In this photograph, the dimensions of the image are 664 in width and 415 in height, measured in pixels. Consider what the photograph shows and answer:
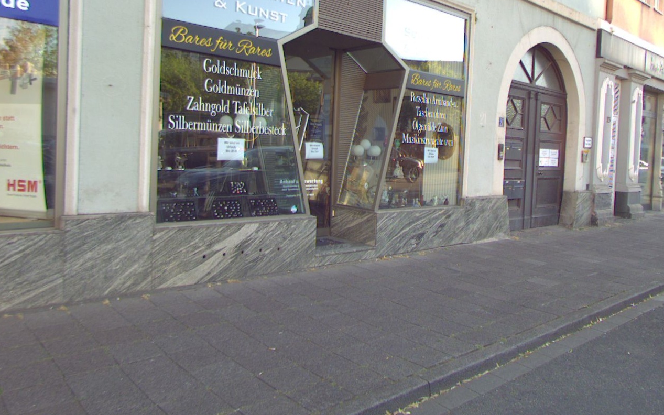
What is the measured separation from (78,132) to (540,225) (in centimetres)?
789

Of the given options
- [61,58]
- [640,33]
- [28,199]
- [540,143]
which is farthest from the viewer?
[640,33]

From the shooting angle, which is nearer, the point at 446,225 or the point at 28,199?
the point at 28,199

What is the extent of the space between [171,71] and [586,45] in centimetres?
822

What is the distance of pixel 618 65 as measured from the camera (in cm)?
1045

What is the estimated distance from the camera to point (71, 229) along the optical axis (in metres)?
4.15

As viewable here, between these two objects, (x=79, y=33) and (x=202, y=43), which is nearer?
(x=79, y=33)

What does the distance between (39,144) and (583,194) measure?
30.2 ft

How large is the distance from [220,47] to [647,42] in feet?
35.3

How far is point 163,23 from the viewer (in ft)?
14.8

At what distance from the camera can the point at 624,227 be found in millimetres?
9949

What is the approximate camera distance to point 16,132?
13.6ft

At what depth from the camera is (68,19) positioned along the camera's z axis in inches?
158

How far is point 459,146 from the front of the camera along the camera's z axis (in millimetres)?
7631

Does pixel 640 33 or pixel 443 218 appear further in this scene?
pixel 640 33

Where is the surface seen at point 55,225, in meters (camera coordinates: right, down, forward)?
(-2.19, 0.13, 4.19)

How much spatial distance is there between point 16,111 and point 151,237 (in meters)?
1.43

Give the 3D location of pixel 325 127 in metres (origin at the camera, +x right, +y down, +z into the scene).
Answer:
(-0.08, -1.04, 6.90)

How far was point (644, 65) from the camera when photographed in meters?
11.5

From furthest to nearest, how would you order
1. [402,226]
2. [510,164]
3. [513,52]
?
1. [510,164]
2. [513,52]
3. [402,226]

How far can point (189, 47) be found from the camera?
466cm

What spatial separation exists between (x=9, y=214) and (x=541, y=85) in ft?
27.7

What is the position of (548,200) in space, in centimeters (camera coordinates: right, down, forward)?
(416, -14, 991)
